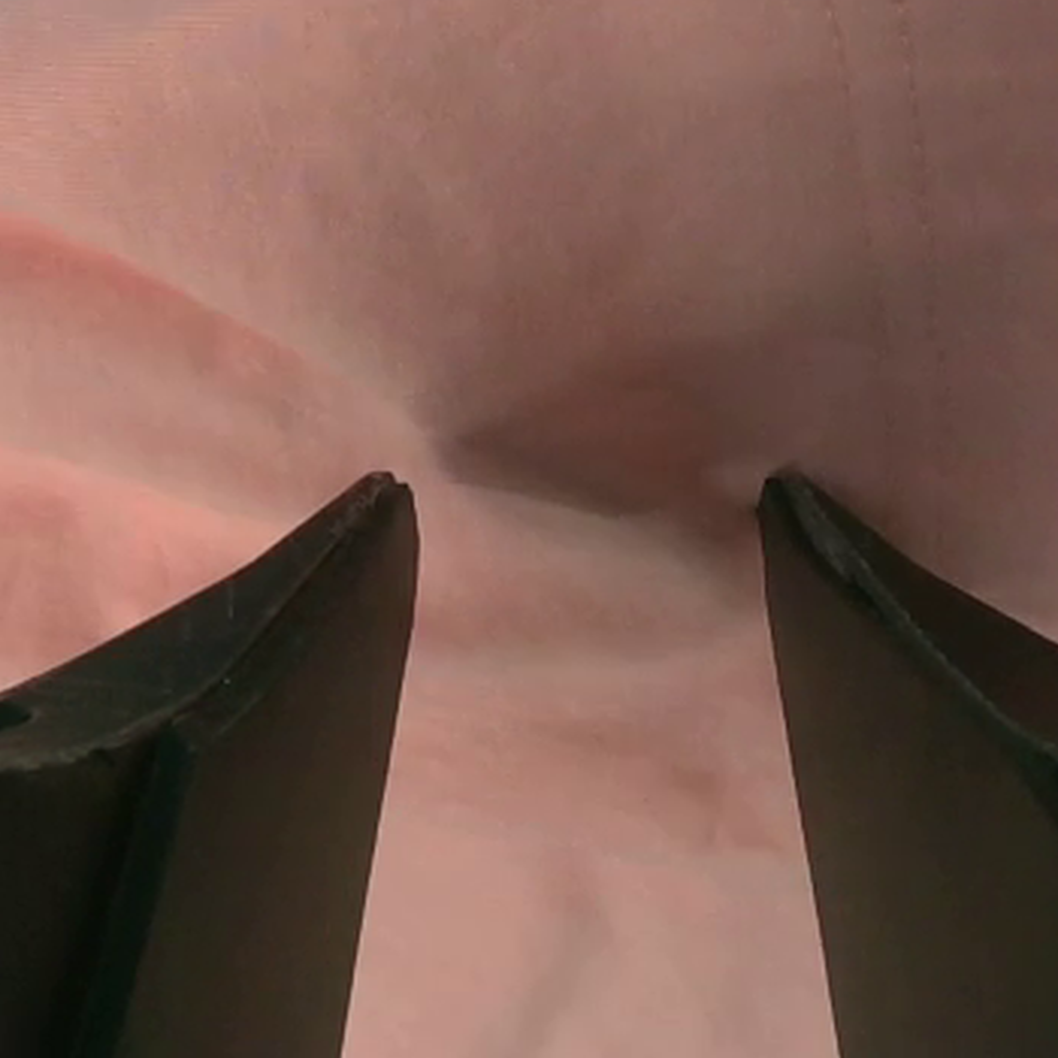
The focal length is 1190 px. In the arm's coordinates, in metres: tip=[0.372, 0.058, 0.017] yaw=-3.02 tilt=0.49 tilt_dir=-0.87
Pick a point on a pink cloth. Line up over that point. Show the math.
Pink cloth: pixel (609, 170)
Going straight down, the gripper lands at: (589, 491)
Gap right in the image ≈ 0.003 m
Gap up in the image ≈ 0.043 m
Image right, in the arm's axes = (cos(yaw), sin(yaw)) = (cos(-3.02), sin(-3.02)) = (-0.993, -0.121)
Image up, in the arm's axes = (-sin(yaw), cos(yaw)) = (0.121, -0.993)
Move = gap right * image right + gap up * image up = 0.003 * (-0.993, -0.121) + 0.043 * (0.121, -0.993) = (0.002, -0.043) m
Goal = tip + move = (0.372, 0.058) + (0.002, -0.043) = (0.374, 0.015) m
Length of the move = sqrt(0.002^2 + (-0.043)^2) = 0.043 m
Lined up already (within 0.02 m)? 0.043 >= 0.02, so no
